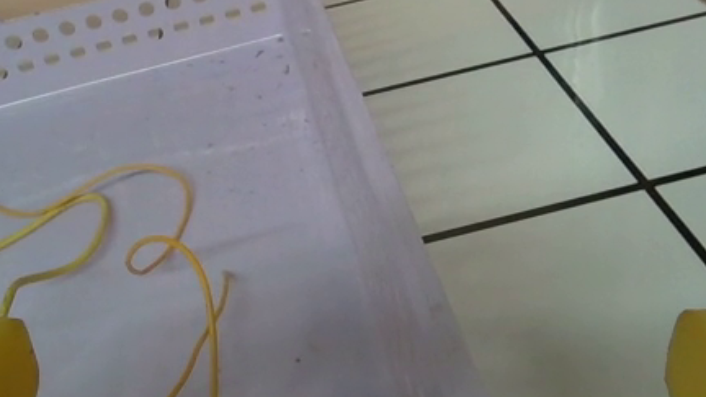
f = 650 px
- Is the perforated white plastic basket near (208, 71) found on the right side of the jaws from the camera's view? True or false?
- False
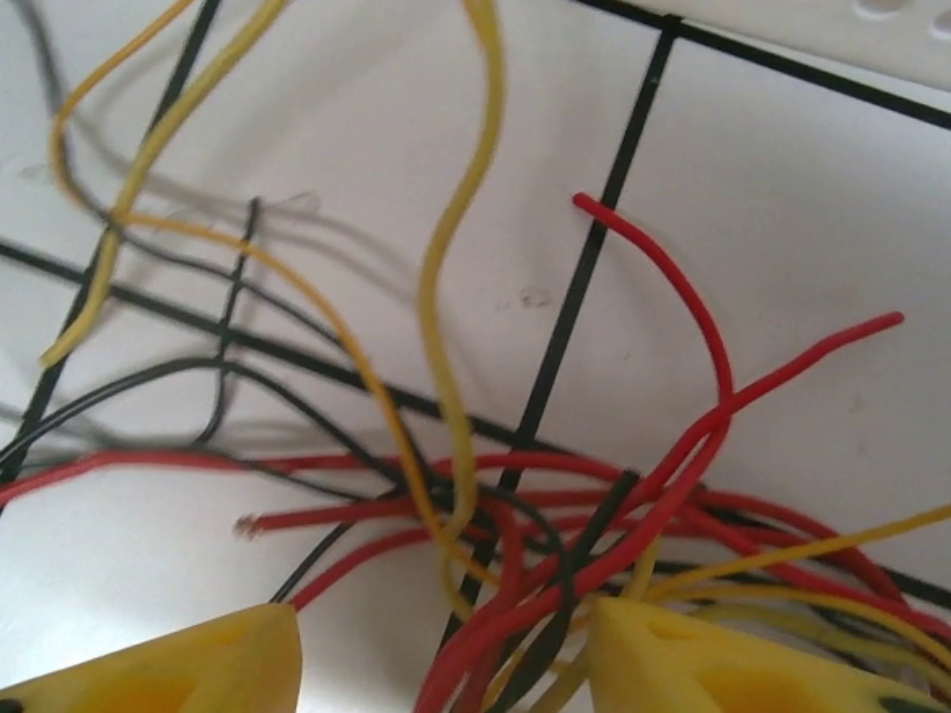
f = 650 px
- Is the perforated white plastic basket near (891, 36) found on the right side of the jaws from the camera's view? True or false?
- True
